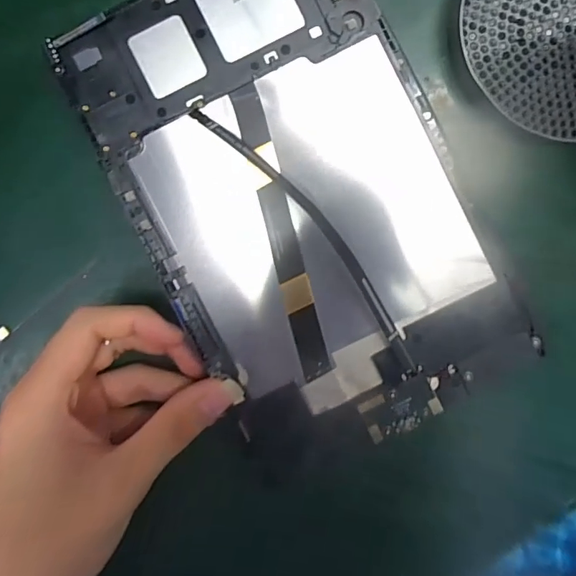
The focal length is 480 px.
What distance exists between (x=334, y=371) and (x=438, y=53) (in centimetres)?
17.3

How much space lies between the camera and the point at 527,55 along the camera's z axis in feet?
0.741

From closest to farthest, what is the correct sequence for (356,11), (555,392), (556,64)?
(356,11) < (556,64) < (555,392)

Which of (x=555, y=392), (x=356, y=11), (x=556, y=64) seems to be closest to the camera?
(x=356, y=11)

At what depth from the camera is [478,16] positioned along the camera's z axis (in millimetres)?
222

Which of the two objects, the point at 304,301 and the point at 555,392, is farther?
the point at 555,392

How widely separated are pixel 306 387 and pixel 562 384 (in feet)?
0.481

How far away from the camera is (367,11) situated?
0.677 ft

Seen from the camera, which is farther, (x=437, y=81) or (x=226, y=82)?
(x=437, y=81)

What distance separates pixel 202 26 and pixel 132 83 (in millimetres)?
44

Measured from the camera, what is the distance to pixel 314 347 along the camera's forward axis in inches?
9.70

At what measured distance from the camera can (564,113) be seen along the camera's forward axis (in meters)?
0.232

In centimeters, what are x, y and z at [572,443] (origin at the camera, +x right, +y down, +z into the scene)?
(15.7, 8.2, 28.5)

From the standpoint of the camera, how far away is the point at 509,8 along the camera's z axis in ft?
0.724

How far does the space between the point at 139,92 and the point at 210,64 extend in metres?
0.037

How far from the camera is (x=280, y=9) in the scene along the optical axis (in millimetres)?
210

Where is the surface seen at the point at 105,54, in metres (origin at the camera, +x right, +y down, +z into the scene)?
(-0.088, -0.112, 0.215)

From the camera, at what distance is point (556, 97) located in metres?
0.231

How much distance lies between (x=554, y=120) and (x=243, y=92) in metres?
0.159

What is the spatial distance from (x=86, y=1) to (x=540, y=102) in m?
0.244

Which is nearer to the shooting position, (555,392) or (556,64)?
(556,64)

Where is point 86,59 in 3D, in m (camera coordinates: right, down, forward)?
(-0.097, -0.110, 0.215)

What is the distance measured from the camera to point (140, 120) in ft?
0.723
